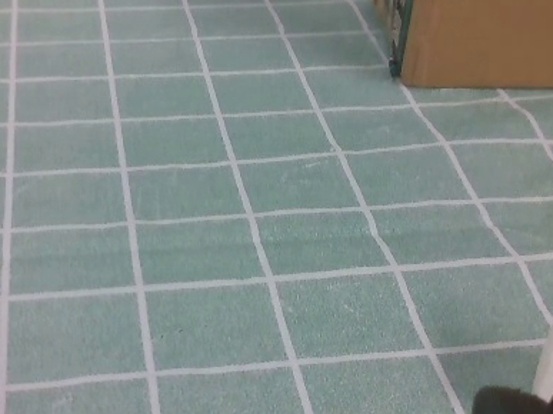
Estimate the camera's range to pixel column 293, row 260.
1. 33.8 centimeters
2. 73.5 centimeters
1. 33.8 centimeters
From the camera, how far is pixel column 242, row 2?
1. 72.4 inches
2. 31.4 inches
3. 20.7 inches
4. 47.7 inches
3. 20.7 inches
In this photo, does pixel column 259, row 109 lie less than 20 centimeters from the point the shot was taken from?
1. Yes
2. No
2. No
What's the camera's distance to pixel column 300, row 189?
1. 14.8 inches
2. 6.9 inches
1. 14.8 inches
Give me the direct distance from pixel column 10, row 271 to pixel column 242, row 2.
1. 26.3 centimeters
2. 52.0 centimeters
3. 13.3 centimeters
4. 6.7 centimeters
1. 26.3 centimeters
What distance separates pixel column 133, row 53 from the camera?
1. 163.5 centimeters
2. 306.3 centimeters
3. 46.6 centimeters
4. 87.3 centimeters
3. 46.6 centimeters
